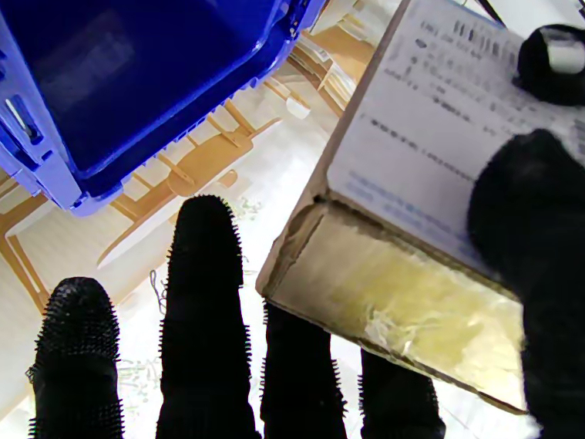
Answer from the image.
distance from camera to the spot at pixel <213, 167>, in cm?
Its depth is about 69.3cm.
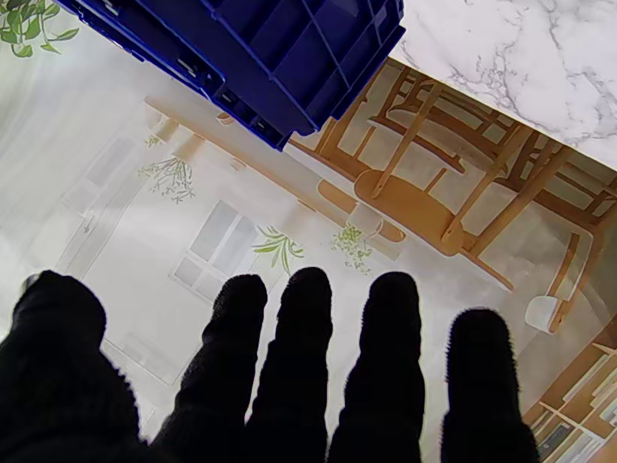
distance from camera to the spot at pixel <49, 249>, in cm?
Its depth is about 64.4cm.
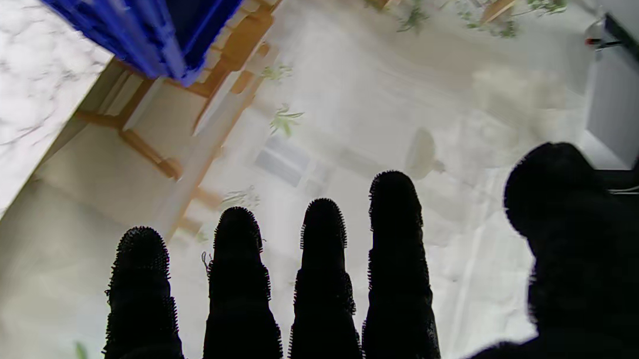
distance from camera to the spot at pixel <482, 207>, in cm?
Its depth is about 73.1cm.
